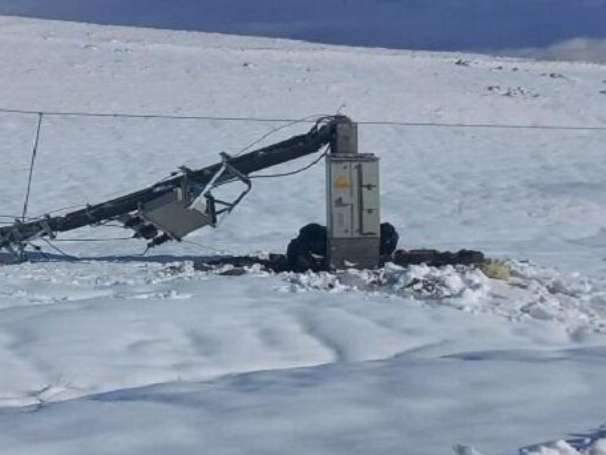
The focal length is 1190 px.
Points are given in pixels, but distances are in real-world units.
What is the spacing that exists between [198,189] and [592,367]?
6153mm

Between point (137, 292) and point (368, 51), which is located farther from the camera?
point (368, 51)

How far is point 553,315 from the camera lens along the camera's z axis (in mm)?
9310

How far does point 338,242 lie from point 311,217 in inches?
222

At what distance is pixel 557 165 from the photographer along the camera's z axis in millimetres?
21353

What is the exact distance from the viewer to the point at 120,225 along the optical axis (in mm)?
14686

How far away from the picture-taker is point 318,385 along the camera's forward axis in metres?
6.33

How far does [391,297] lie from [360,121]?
16.6 metres

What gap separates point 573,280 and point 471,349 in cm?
269

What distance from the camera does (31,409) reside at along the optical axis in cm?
617

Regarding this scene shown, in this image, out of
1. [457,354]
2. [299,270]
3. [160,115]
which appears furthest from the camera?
[160,115]

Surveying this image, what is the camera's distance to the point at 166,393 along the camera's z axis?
636 cm

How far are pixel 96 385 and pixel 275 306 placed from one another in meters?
2.48

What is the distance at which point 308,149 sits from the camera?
38.6 feet

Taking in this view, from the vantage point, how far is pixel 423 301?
9.64m

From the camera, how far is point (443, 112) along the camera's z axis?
28084mm

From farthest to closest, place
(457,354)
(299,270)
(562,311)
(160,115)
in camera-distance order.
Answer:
1. (160,115)
2. (299,270)
3. (562,311)
4. (457,354)

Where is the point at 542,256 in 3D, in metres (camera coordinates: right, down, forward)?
(2.56, 0.31, 12.82)

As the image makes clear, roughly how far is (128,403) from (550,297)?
4.94 meters

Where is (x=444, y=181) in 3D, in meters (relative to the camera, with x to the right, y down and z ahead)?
(2.33, -0.75, 19.67)

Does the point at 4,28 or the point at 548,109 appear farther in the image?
the point at 4,28

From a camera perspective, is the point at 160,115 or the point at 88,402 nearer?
the point at 88,402

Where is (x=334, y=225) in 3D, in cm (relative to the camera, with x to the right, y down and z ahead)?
(29, -2, 1096)
